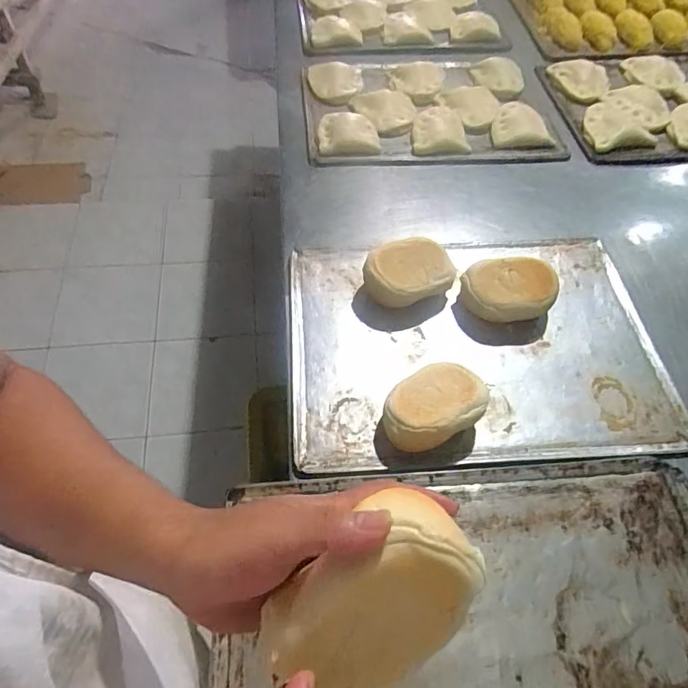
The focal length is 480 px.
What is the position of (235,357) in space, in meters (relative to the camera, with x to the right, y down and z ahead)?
(-0.334, 0.043, 1.480)

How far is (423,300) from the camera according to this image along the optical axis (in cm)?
63.3

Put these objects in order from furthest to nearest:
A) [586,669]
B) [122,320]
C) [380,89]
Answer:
1. [122,320]
2. [380,89]
3. [586,669]

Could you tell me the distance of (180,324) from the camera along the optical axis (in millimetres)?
1496

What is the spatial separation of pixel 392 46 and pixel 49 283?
1.26 meters

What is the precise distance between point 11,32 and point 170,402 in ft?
6.06

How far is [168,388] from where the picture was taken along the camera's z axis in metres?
1.43

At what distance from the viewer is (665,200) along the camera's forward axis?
2.549ft

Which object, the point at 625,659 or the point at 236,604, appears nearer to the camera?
the point at 236,604

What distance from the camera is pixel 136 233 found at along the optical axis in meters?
1.68

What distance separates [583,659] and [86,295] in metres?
1.61

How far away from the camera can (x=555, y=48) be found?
3.519ft

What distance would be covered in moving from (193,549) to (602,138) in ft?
3.09

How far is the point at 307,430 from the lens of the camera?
53.6 centimetres

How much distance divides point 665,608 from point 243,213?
5.192 feet

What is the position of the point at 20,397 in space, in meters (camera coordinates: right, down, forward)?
(-0.220, 0.037, 0.328)

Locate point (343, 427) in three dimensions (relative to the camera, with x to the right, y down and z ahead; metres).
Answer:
(0.000, 0.093, 0.542)

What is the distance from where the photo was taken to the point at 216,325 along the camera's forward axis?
1498 mm

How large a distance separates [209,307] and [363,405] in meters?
1.08

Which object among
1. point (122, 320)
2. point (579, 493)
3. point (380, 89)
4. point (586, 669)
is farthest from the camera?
point (122, 320)

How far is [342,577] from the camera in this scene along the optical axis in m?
0.23

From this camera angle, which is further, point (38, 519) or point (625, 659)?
point (625, 659)

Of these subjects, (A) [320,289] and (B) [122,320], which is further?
(B) [122,320]
